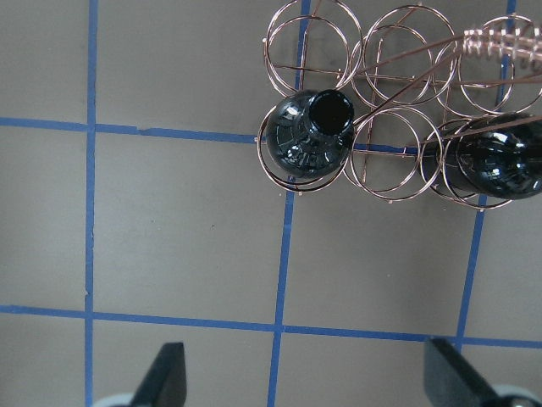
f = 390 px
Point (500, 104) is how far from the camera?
About 46 cm from the camera.
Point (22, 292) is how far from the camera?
About 50 cm from the camera.
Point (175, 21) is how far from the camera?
About 45 cm from the camera.
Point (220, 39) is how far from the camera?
About 45 cm from the camera.
